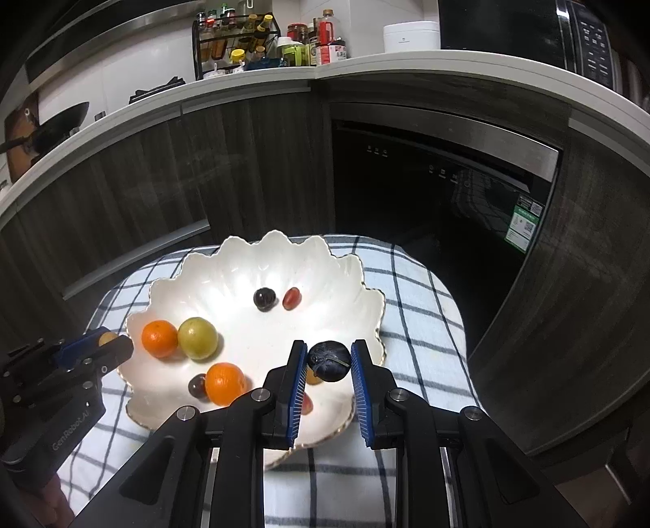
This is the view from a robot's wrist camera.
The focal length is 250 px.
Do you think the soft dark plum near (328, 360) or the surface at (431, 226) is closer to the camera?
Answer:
the soft dark plum near (328, 360)
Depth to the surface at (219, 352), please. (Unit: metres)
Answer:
0.265 metres
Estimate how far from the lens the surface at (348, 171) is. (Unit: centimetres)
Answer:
66.4 centimetres
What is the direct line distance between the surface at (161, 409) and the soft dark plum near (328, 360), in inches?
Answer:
7.9 inches
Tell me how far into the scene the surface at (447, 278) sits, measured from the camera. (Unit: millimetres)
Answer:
506 millimetres
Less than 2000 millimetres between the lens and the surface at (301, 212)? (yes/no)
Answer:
yes
